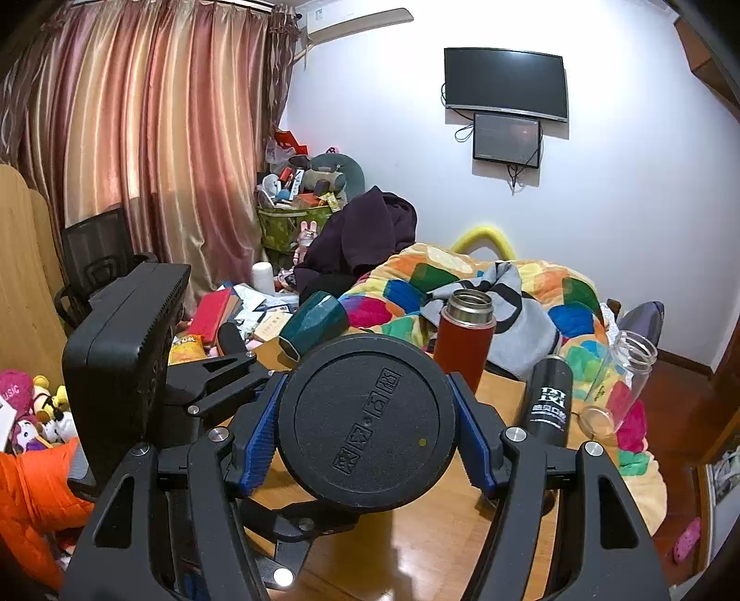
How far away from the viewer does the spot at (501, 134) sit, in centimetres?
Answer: 126.6
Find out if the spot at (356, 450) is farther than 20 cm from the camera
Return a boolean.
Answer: false
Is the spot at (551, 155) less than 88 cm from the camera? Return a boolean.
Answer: false
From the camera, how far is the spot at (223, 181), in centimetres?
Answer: 162.4
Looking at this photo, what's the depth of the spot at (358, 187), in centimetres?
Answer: 184.7
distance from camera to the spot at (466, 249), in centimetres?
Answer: 173.3
